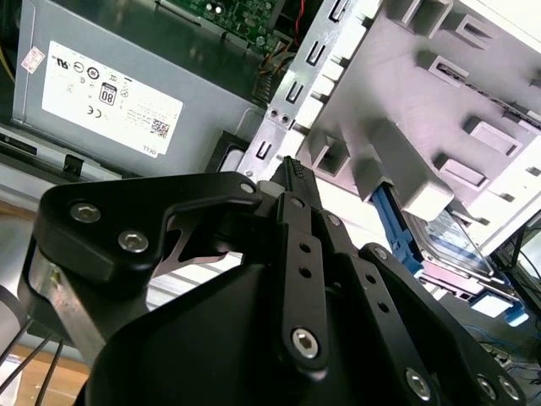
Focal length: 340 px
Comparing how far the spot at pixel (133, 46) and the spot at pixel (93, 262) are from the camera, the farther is the spot at pixel (133, 46).
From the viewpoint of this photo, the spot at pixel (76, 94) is 195 millimetres away.
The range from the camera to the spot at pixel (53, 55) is 184 millimetres.
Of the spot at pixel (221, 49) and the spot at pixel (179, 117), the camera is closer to the spot at pixel (179, 117).
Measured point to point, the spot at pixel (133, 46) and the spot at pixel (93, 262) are 153 millimetres apart.
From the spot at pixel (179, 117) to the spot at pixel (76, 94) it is 61 millimetres.
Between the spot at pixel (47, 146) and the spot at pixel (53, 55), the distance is 54 millimetres.
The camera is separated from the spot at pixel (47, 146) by 204 millimetres.
